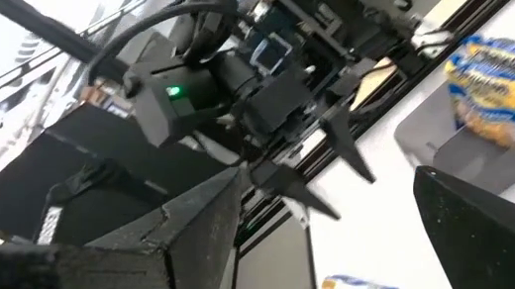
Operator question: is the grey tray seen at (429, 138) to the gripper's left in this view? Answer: no
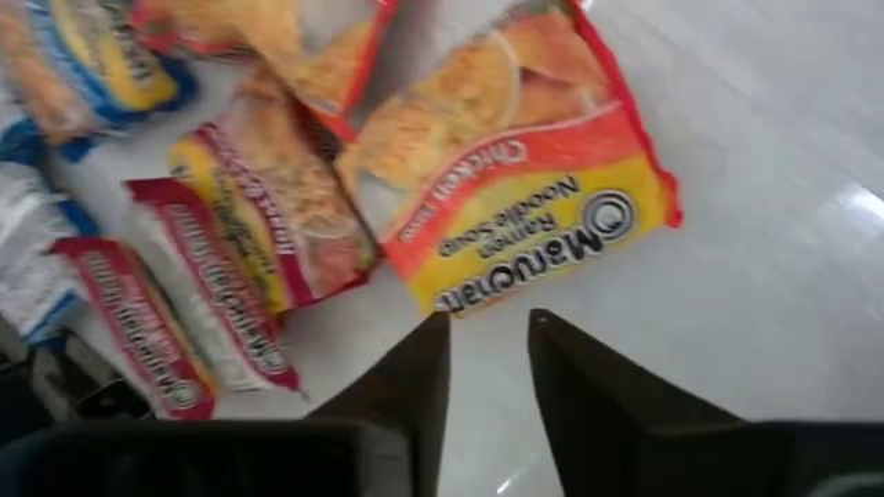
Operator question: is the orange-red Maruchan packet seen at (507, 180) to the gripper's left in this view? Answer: no
